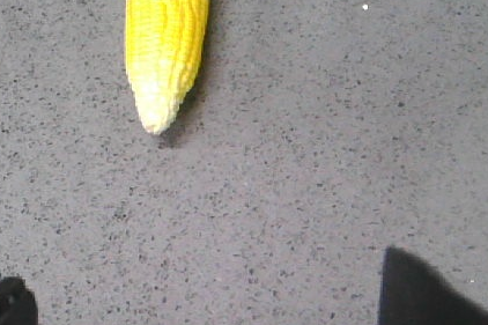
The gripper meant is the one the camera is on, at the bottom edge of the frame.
Q1. How would the gripper need to translate, in its own coordinates, for its tips to touch the corn? Use a full sentence.
A1. 23 mm to the left, 41 mm up and 226 mm forward to get there.

